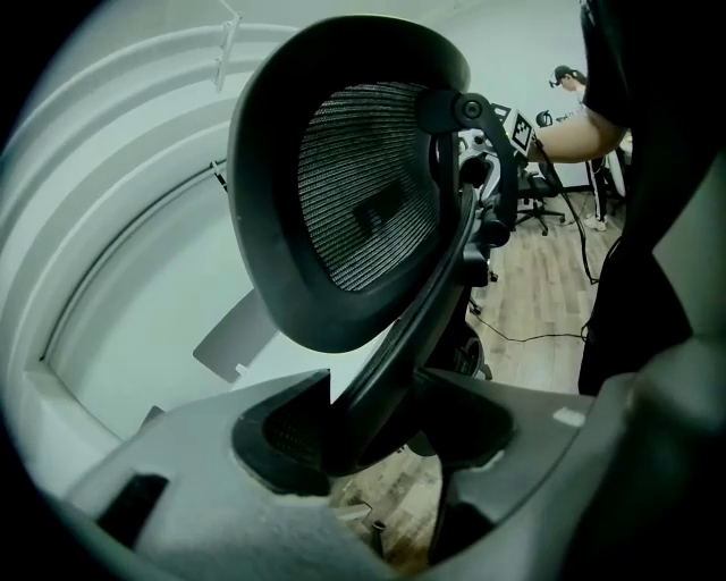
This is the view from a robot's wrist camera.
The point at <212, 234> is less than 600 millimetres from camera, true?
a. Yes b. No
b
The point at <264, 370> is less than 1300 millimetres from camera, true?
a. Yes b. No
a
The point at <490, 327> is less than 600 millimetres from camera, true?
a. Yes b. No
b
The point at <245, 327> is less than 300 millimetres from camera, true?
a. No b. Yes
a
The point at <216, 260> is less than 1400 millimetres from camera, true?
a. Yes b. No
a
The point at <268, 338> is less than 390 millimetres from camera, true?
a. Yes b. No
b
